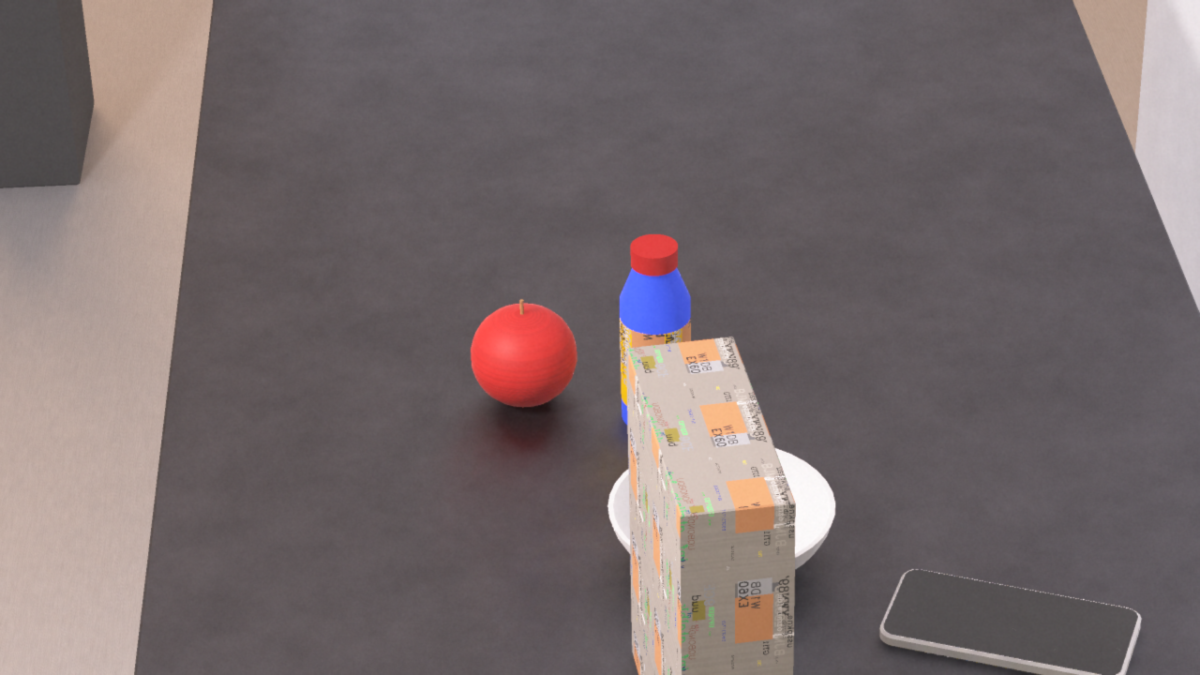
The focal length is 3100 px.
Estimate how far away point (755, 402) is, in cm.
165.5
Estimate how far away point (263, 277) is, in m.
2.182
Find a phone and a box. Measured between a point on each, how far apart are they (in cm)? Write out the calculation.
Phone: at (1009, 626), depth ≈ 181.7 cm
Box: at (706, 517), depth ≈ 157.3 cm
Difference in the image plane ≈ 20.2 cm
Depth difference = 181.7 − 157.3 = 24.4 cm
Distance = √(difference in the image plane² + depth difference²) = √(20.2² + 24.4²) = 31.7 cm
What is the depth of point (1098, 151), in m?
2.309
